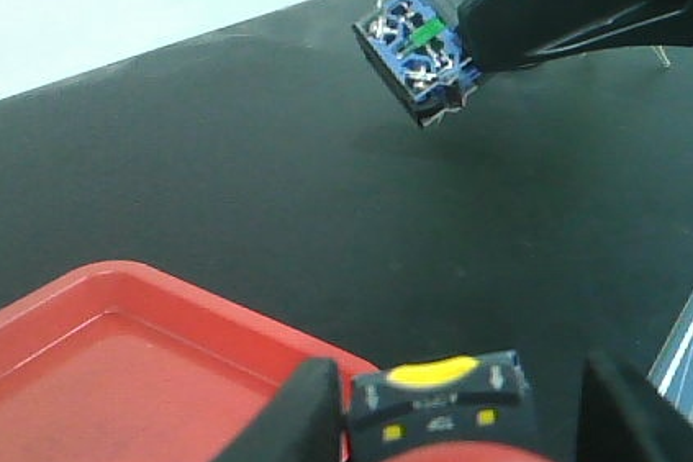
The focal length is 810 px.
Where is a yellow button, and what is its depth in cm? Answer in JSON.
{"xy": [439, 374], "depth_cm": 12.7}
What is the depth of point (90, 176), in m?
0.75
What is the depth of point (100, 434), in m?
0.49
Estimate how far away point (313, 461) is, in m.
0.09
